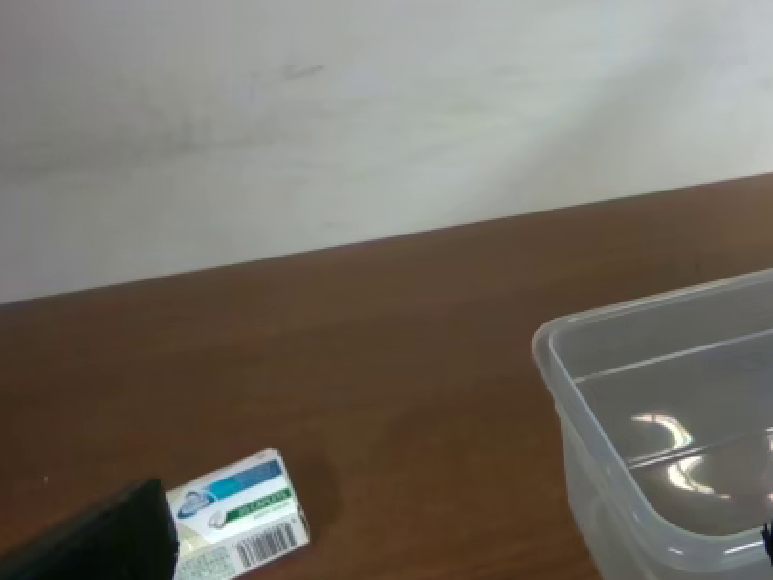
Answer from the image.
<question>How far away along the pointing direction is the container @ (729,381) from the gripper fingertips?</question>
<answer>~19.1 cm.</answer>
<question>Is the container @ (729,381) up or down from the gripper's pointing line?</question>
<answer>Down.</answer>
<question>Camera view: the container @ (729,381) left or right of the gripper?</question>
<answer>Right.</answer>
